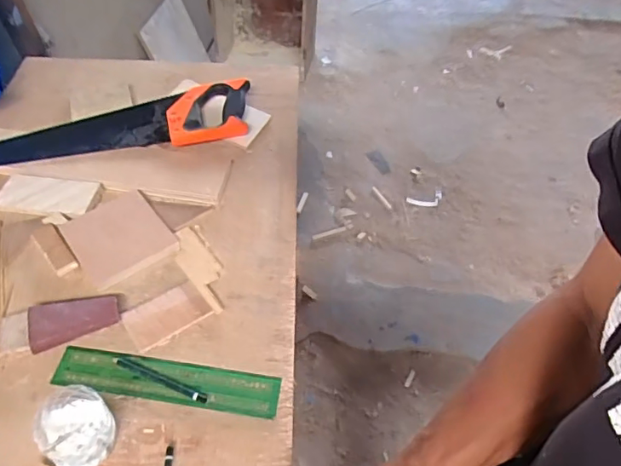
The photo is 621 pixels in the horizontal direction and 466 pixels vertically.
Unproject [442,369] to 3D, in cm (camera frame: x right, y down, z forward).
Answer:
(35.6, 36.7, 142.6)

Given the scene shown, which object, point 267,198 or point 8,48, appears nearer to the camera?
point 267,198

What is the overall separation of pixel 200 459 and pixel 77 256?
0.305 m

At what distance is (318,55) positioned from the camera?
2.331 m

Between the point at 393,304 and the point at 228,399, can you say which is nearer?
the point at 228,399

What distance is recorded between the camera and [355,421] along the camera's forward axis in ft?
4.467

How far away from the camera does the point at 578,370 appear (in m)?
0.392

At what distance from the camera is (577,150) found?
6.292ft

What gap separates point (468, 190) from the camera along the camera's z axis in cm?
184.0

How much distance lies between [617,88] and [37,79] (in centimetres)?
214.6

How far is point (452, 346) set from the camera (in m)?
1.454

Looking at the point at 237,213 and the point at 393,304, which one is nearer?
the point at 237,213

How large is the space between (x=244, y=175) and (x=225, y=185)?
0.034 m

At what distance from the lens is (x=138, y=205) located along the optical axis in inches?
28.03

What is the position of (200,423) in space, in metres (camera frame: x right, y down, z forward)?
(-0.117, 0.203, 0.554)

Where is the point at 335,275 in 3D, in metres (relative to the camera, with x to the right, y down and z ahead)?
(0.074, 0.129, 1.577)

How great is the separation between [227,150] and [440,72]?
1.736m

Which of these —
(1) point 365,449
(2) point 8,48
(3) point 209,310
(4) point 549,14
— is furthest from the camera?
(4) point 549,14

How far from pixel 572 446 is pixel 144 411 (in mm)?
416

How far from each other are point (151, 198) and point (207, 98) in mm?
209

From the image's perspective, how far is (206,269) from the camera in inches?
26.10

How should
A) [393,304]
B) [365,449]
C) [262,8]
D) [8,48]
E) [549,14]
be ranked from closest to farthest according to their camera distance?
[8,48], [365,449], [393,304], [262,8], [549,14]

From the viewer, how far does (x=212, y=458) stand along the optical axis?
53.7cm
